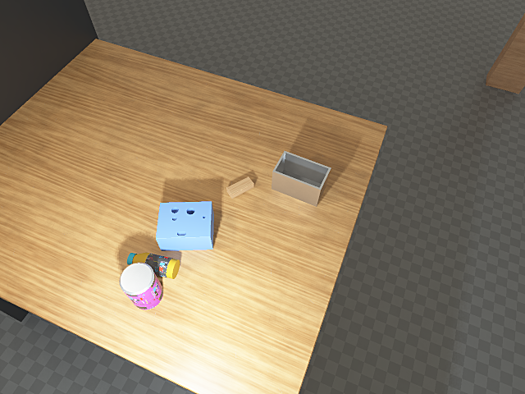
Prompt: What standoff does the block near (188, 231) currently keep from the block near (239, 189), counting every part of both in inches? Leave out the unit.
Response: 2.8

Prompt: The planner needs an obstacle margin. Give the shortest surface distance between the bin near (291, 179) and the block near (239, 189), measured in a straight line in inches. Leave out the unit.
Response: 2.0

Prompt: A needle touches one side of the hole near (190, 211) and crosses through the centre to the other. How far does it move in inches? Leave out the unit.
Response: 0.8

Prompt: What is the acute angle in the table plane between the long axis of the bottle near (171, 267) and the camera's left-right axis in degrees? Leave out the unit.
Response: 13

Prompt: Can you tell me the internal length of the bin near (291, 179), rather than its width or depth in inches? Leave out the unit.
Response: 5.0

